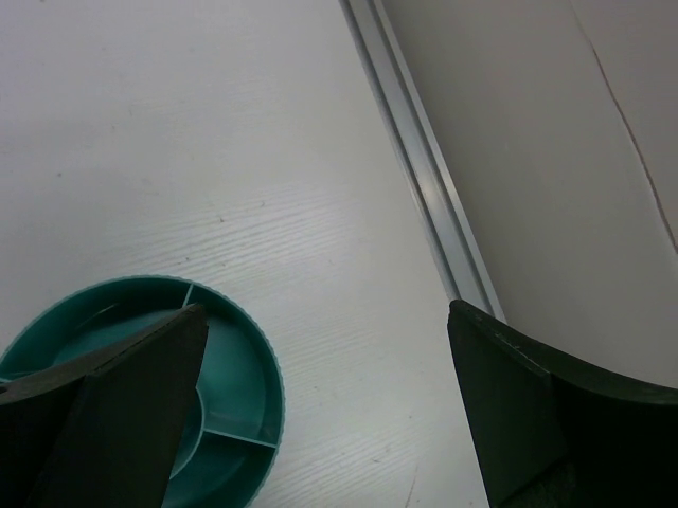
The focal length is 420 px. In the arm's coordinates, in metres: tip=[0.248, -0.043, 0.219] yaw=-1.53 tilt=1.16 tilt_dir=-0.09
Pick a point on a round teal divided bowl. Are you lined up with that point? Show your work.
Round teal divided bowl: at (213, 465)
Where the gripper would land if lowered straight down: (266, 345)
Error right in the image ≈ -0.036 m
Error up in the image ≈ -0.081 m
Image right, in the arm's axes = (cos(yaw), sin(yaw)) = (cos(-1.53), sin(-1.53)) = (0.041, -0.999)
Image up, in the arm's axes = (-sin(yaw), cos(yaw)) = (0.999, 0.041)
Move = error right × image right + error up × image up = -0.036 × (0.041, -0.999) + (-0.081) × (0.999, 0.041) = (-0.082, 0.033) m
Target = tip + move = (0.248, -0.043) + (-0.082, 0.033) = (0.166, -0.010) m
Distance to move = √((-0.082)² + 0.033²) = 0.088 m
Lined up (within 0.02 m)? 0.088 ≥ 0.02, so no
